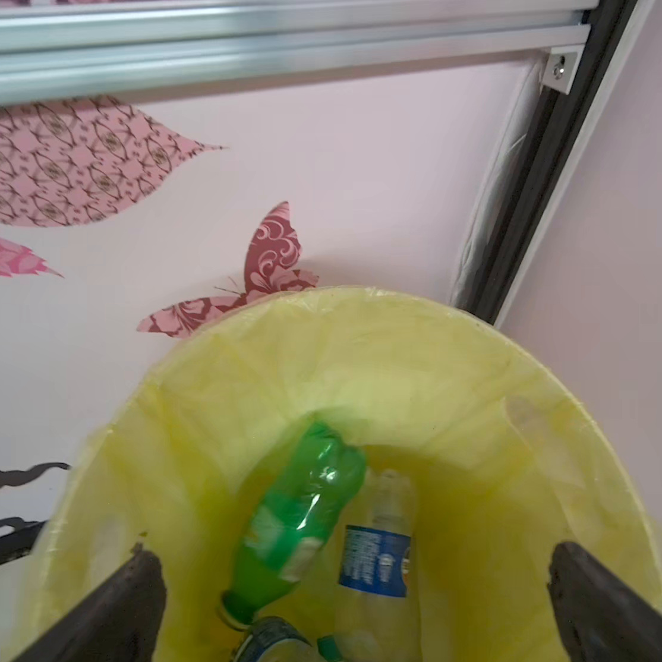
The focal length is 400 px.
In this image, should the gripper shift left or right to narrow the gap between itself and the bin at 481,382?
Right.

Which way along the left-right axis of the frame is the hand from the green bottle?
Right.

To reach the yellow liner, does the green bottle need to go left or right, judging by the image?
Right.

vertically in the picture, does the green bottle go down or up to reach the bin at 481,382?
Up.

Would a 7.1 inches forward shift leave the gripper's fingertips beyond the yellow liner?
Yes.

